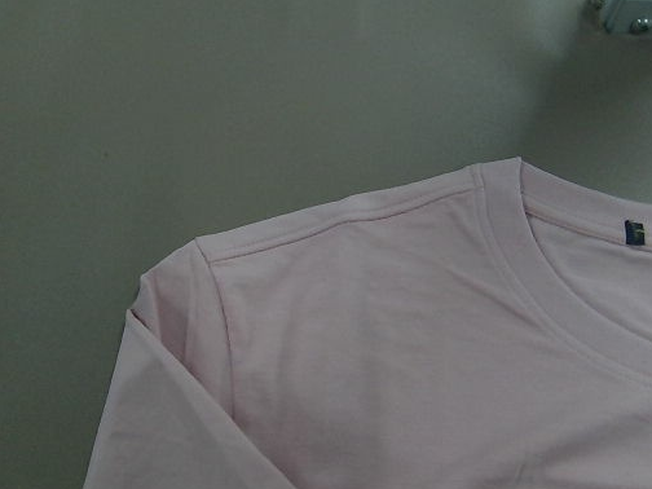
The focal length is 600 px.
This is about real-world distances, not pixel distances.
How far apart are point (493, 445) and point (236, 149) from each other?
0.577ft

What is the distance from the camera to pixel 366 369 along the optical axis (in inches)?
9.45

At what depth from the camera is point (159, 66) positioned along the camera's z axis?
12.55 inches

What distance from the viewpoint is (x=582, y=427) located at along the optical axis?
0.753 feet

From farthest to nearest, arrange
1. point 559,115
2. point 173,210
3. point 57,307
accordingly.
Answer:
point 559,115, point 173,210, point 57,307

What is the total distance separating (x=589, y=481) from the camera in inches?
8.67

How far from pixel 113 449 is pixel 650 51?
1.059 feet

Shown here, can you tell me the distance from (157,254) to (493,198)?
0.506ft

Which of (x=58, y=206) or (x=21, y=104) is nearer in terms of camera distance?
(x=58, y=206)

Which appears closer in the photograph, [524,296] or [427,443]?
[427,443]

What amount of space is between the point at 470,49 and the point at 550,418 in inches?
7.60

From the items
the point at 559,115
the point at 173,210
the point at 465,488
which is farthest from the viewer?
the point at 559,115

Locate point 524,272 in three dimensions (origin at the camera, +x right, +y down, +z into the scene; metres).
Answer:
(0.085, 0.012, 0.261)

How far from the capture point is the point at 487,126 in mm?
300

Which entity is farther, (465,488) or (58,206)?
(58,206)

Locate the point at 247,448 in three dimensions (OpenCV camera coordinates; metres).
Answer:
(-0.029, 0.077, 0.223)

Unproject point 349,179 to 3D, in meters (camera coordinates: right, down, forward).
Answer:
(0.011, -0.031, 0.286)

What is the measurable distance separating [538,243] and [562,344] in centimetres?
4.7

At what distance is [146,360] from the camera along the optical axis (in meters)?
0.241

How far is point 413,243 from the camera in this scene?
26.8 cm

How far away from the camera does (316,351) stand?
0.799 feet

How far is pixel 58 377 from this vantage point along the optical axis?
23.9cm

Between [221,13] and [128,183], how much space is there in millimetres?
118
